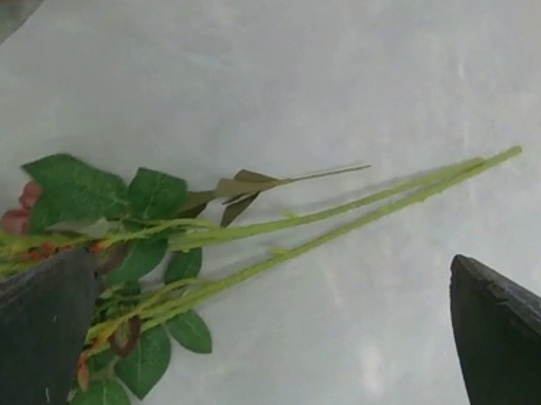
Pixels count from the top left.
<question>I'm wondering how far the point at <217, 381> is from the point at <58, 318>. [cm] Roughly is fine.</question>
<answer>24 centimetres</answer>
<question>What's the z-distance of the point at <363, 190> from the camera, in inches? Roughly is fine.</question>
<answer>16 inches</answer>
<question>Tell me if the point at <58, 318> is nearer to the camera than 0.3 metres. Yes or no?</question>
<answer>Yes</answer>
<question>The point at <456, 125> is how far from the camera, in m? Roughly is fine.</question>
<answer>0.46 metres</answer>
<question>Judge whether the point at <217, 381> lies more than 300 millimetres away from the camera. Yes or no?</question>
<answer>Yes</answer>
